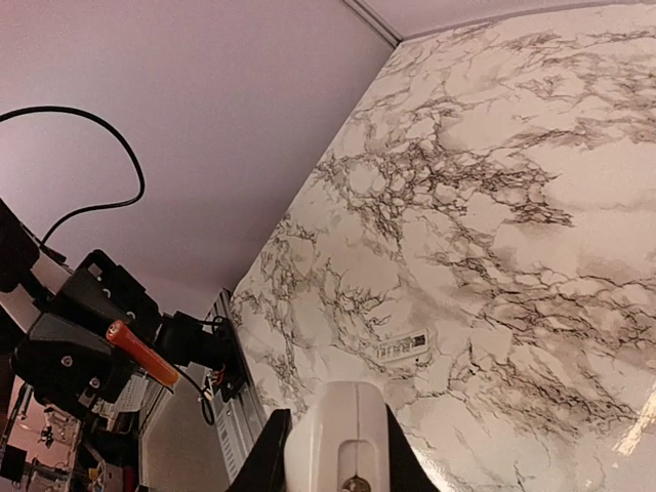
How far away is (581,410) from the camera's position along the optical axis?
175mm

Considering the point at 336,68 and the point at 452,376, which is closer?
the point at 452,376

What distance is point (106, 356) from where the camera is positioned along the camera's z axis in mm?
128

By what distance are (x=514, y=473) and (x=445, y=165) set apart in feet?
1.113

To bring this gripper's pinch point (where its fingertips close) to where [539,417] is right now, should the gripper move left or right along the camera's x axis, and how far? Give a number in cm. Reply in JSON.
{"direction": "right", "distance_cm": 15.5}

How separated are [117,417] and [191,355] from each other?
37.80 inches

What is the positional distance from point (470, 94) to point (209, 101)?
1.655ft

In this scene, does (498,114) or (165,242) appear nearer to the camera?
(498,114)

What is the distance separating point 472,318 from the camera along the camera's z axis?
0.288 metres

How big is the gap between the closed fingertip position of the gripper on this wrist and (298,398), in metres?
0.356

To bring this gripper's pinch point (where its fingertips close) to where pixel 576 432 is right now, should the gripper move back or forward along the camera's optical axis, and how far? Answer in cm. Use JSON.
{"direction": "forward", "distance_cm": 7.6}

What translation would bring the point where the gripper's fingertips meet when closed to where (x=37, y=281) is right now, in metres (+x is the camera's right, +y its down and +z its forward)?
(-0.180, -0.027, 0.078)

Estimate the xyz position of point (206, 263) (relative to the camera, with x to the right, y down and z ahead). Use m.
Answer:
(-0.255, 0.046, 0.767)

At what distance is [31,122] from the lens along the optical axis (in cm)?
52.6

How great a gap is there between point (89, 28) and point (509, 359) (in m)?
0.854

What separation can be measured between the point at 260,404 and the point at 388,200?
0.342 m

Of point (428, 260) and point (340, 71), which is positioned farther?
point (340, 71)

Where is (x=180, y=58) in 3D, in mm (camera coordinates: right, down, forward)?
(-283, -375, 614)

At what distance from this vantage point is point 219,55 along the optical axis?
2.110 ft

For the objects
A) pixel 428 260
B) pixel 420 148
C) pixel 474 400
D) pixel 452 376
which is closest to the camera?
pixel 474 400

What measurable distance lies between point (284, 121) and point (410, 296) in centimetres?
52.5

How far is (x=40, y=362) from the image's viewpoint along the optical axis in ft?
0.485

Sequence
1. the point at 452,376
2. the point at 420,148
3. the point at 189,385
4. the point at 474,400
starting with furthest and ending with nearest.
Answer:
the point at 189,385
the point at 420,148
the point at 452,376
the point at 474,400

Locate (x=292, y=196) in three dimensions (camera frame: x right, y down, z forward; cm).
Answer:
(-6.2, -10.7, 79.3)

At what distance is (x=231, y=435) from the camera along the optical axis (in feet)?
1.614

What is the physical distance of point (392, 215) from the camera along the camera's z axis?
447 millimetres

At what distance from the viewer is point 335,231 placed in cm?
53.9
